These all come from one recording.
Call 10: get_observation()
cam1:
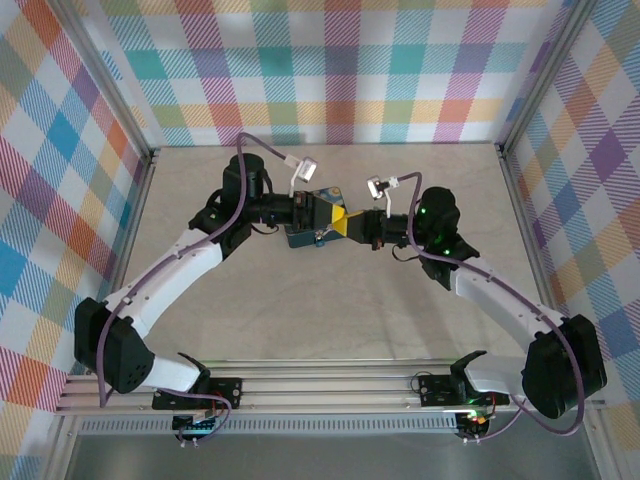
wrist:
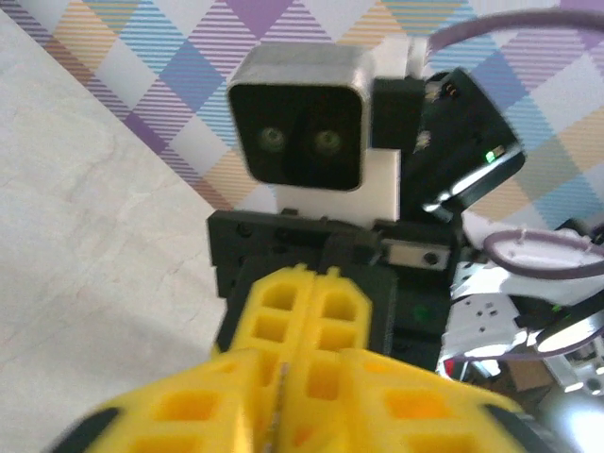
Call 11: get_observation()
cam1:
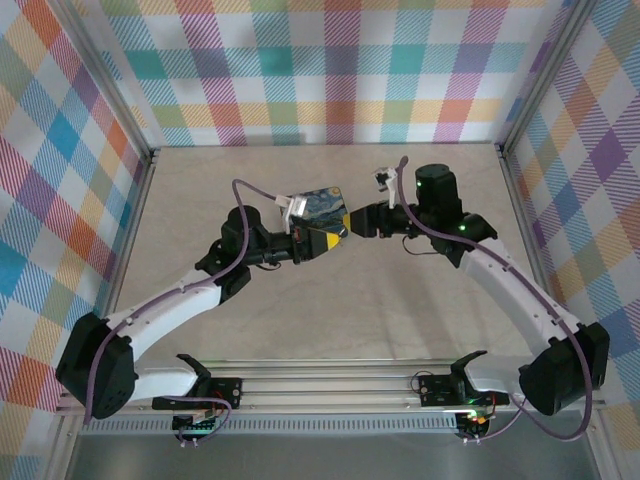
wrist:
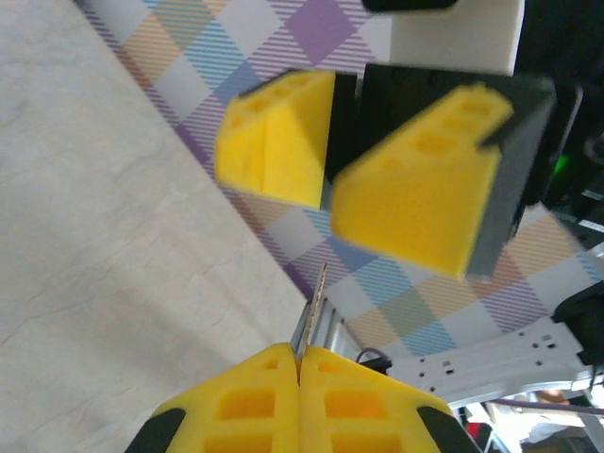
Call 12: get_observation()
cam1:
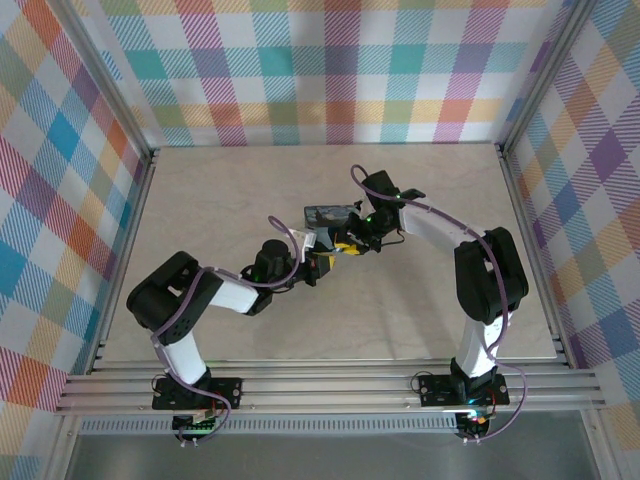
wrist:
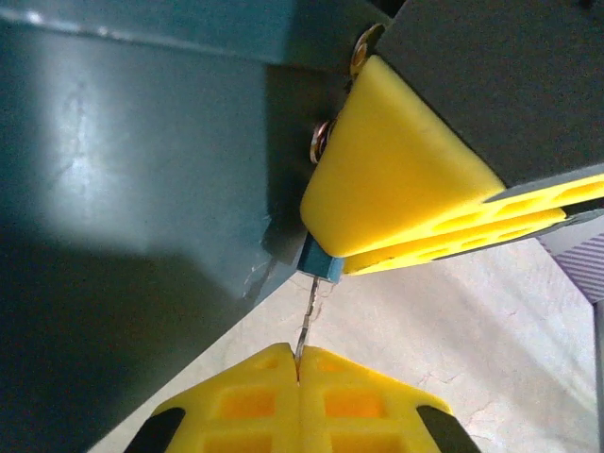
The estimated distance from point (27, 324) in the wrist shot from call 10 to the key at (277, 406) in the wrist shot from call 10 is 0.366 m.
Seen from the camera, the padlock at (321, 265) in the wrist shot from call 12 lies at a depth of 0.086 m.
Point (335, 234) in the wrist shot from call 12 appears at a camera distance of 0.080 m.
